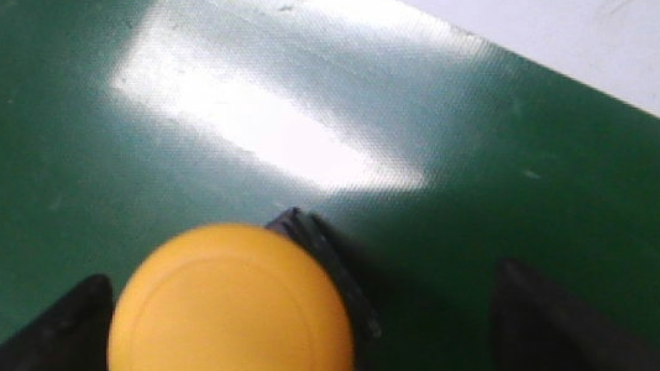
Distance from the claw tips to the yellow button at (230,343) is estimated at 3 cm.
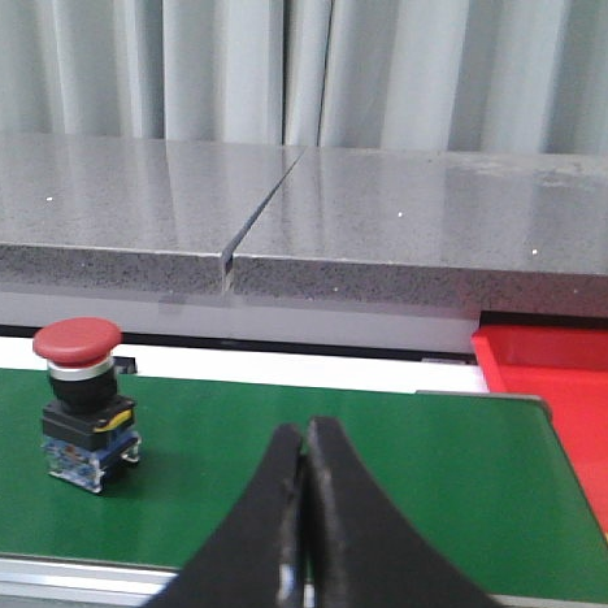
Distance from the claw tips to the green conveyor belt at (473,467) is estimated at 23 cm.
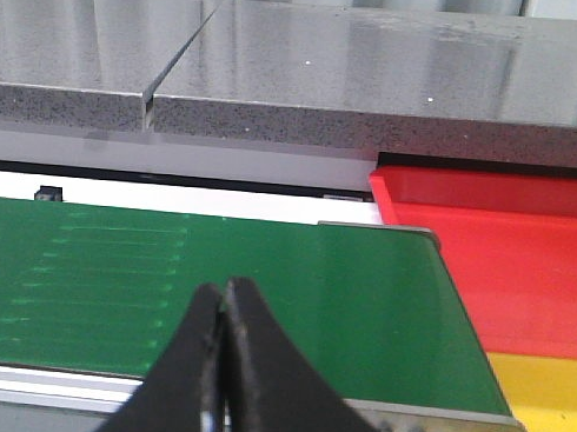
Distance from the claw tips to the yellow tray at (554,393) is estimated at 31 cm.
